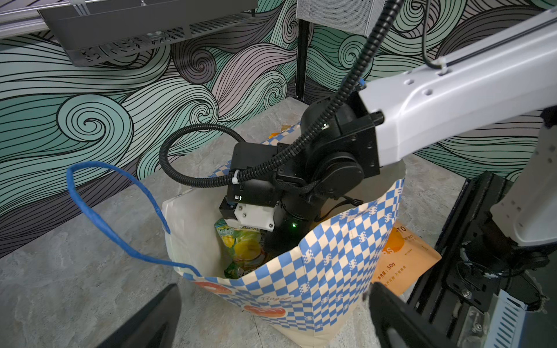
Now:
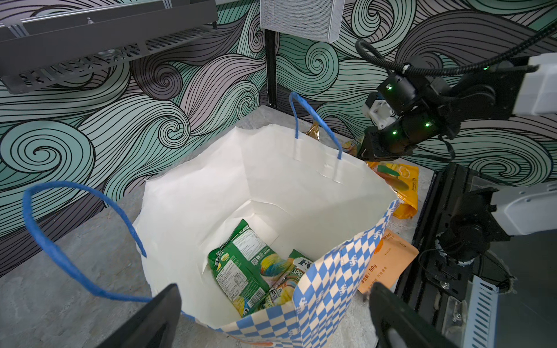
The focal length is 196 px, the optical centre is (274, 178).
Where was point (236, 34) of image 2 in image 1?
[271, 24]
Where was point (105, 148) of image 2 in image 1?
[142, 125]
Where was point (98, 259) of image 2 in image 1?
[131, 225]
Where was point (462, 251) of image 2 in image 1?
[490, 263]
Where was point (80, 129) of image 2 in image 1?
[123, 105]
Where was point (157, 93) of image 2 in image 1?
[192, 77]
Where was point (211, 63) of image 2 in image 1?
[244, 51]
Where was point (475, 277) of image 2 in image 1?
[502, 292]
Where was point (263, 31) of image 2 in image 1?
[298, 22]
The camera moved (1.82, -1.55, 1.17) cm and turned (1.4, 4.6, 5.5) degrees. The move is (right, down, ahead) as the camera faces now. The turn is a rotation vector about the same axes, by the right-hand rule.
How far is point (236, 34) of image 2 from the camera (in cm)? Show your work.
Same point in image 1: (271, 24)
Lens distortion: small, but non-square pixels can throw off triangulation
Estimated depth ≈ 68.7 cm
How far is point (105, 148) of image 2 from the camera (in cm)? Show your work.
Same point in image 1: (142, 125)
Lens distortion: small
Without the rotation = (142, 125) rotated by (-1.4, -4.6, -5.5) degrees = (114, 141)
Disparity in x = 114 − 105 = 9 px, too small to triangulate
Estimated depth ≈ 53.2 cm
